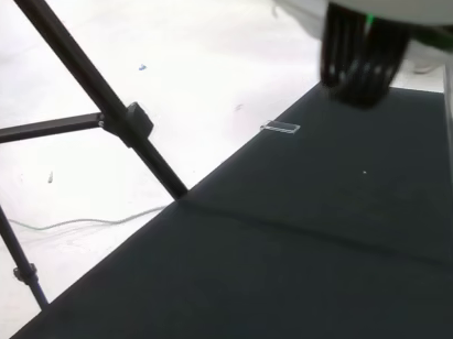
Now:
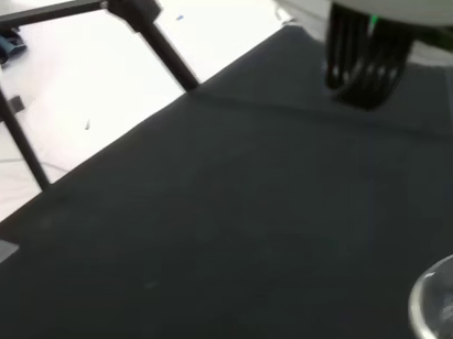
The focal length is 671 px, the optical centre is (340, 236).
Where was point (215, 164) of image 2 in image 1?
[206, 279]
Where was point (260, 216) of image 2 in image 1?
[250, 334]
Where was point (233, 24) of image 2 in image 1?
[201, 77]
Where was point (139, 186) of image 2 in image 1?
[137, 302]
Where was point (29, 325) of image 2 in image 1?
out of view
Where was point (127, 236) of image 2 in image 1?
out of view
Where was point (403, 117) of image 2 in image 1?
[376, 231]
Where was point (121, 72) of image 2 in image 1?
hidden
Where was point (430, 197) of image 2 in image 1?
[402, 316]
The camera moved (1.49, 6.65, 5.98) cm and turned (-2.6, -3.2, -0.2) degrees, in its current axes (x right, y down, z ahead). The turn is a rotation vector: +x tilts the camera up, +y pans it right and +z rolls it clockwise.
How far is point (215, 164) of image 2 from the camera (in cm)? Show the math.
Same point in image 1: (206, 279)
Lens distortion: small
With the camera's turn undone = (206, 279) rotated by (2.6, 3.2, 0.2) degrees = (245, 248)
Shift in y = 248 - 164 = 84 px
Pixels from centre = 248 - 236 = 12 px
Depth = (focal length · move down - pixels from centre · move ahead) / shift = (671 · 6.65 - 12 · 5.98) / 84 = (4462.15 - 71.76) / 84 = 4390.39 / 84 = 52.3 cm
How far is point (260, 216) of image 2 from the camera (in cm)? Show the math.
Same point in image 1: (250, 334)
Lens distortion: small
With the camera's turn undone = (250, 334) rotated by (2.6, 3.2, 0.2) degrees = (288, 302)
Shift in y = 302 - 216 = 86 px
Pixels from centre = 302 - 236 = 66 px
Depth = (focal length · move down - pixels from centre · move ahead) / shift = (671 · 6.65 - 66 · 5.98) / 86 = (4462.15 - 394.68) / 86 = 4067.47 / 86 = 47.3 cm
